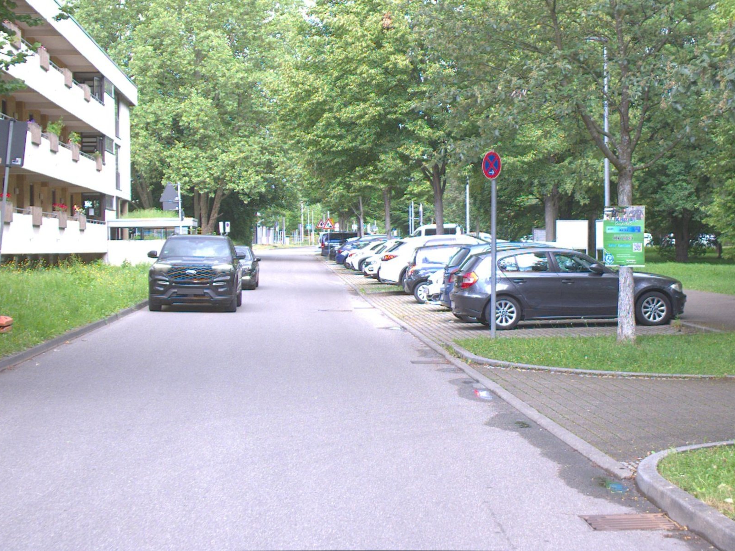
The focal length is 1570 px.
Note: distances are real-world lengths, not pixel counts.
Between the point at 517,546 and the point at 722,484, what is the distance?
80.9 inches

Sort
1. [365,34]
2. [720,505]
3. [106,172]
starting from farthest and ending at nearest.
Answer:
1. [106,172]
2. [365,34]
3. [720,505]

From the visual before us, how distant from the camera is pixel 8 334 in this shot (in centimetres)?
2079

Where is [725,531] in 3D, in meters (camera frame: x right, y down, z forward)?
(1.87, 1.33, 8.25)

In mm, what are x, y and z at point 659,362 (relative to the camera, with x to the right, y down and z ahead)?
(3637, 1074, 19591)

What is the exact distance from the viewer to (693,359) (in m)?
19.9

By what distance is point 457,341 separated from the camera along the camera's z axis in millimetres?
25070

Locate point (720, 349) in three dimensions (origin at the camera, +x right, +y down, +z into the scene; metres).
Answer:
(4.79, 0.99, 21.37)

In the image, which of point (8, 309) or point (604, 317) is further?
point (604, 317)

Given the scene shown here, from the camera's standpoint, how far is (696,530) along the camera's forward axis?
8795 mm

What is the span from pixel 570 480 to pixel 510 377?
7946mm

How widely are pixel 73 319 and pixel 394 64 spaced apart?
22.2 m

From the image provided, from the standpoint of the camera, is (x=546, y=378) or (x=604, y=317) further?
(x=604, y=317)

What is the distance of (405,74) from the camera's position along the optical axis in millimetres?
45355

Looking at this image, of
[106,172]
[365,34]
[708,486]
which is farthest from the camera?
[106,172]

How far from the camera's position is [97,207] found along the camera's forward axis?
6500 centimetres

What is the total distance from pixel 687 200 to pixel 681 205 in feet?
1.34

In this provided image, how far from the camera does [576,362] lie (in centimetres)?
1973

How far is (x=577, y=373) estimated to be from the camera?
1898 centimetres

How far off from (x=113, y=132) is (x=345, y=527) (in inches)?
2753

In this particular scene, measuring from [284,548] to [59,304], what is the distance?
18877 millimetres

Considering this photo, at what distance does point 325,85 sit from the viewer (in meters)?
46.2

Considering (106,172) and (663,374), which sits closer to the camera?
(663,374)
